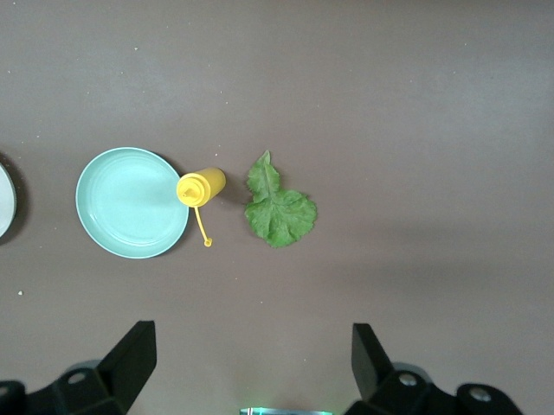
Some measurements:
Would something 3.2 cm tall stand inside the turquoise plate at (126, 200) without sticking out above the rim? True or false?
false
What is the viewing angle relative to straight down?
12°
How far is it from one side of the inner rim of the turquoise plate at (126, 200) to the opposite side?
18.2 cm
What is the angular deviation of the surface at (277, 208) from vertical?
85°
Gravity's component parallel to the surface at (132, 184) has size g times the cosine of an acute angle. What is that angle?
89°
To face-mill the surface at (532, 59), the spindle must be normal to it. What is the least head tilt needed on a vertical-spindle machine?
0°
